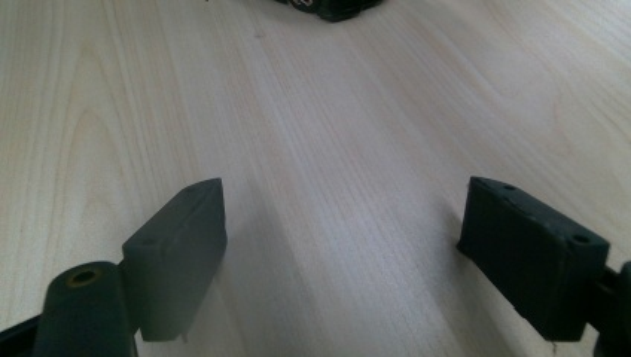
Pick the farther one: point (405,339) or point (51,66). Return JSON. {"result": "point (51,66)"}
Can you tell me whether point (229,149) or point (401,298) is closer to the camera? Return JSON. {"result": "point (401,298)"}
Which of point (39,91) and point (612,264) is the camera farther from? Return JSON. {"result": "point (39,91)"}
